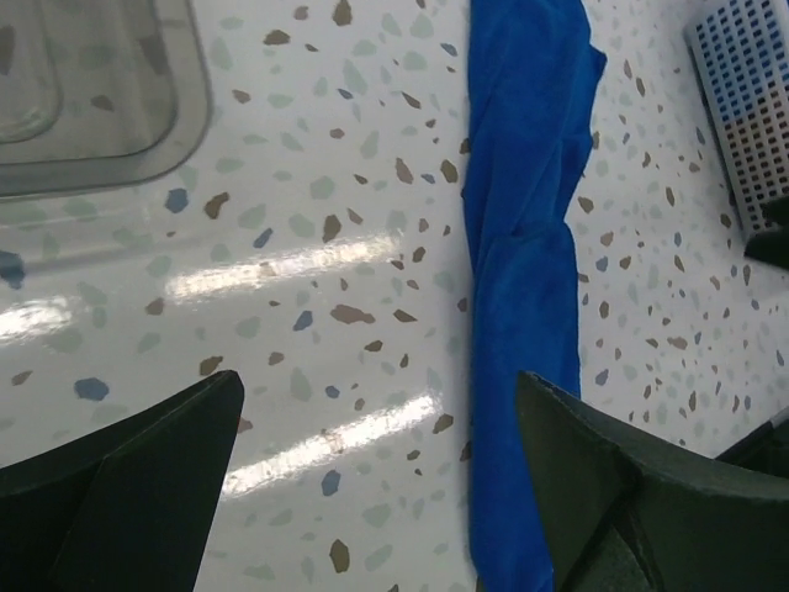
Prompt: Does the end effector need a leftward or rightward shift to align with the blue towel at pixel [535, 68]?
Response: I'd say right.

Prompt: Give the along-axis distance from the fingertip plane to the blue towel. Use centimetres.
Response: 34.9 cm along the approach axis.

